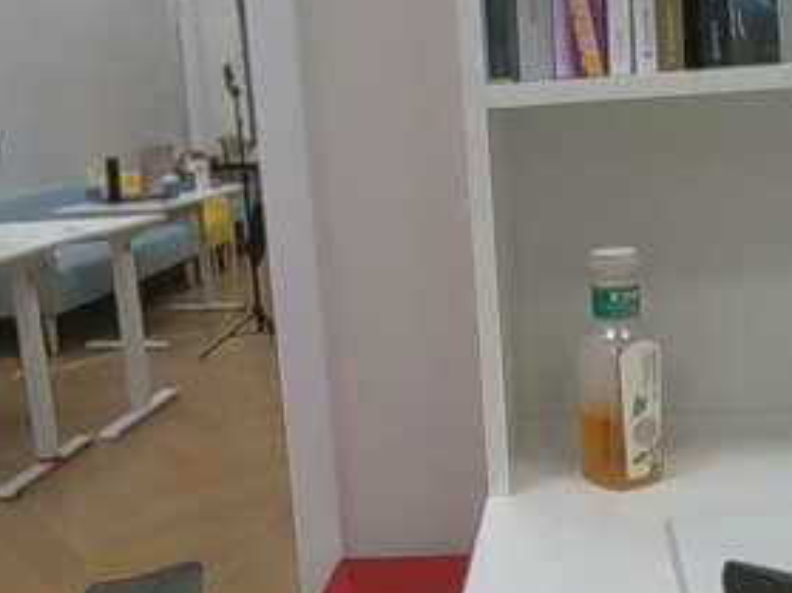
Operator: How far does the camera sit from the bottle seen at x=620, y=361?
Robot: It's 0.917 metres away.
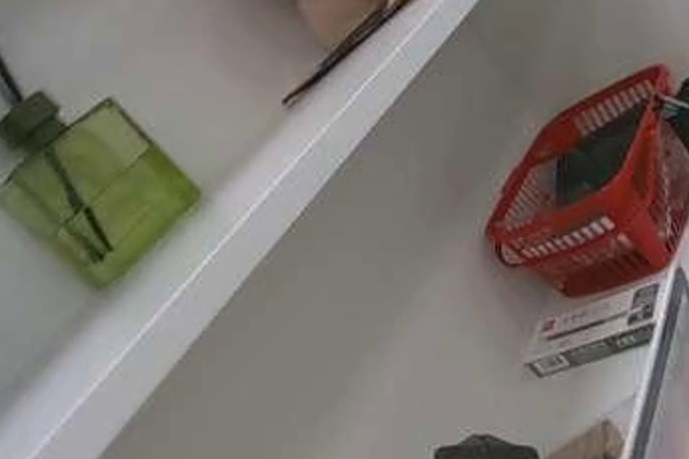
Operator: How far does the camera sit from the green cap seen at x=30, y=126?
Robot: It's 0.478 metres away.
